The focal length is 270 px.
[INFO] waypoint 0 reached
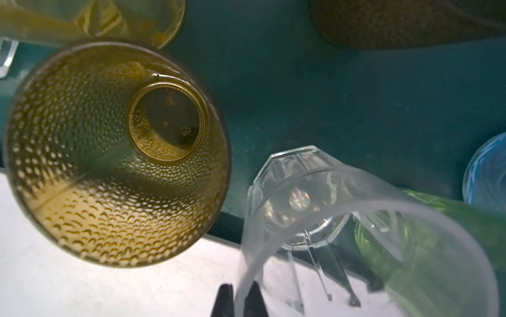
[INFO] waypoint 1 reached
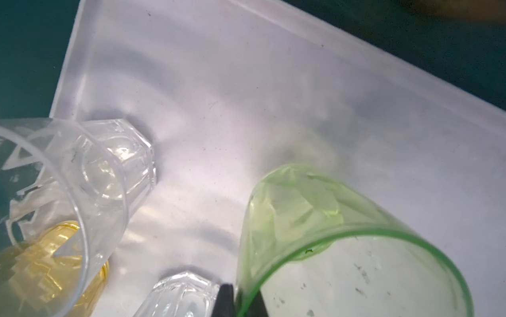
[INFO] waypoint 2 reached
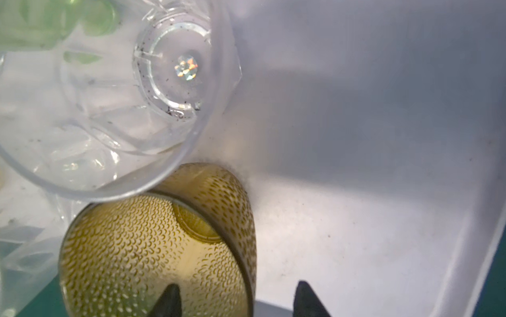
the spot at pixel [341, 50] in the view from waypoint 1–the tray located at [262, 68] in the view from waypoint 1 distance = 4.7 centimetres
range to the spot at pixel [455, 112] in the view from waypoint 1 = 17.1 centimetres
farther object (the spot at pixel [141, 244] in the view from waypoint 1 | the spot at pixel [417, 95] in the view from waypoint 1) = The spot at pixel [141, 244] in the view from waypoint 1
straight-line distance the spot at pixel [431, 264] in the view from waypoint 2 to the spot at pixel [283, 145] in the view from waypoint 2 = 10.5 centimetres
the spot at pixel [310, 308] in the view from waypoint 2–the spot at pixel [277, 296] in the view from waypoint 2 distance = 10.5 centimetres
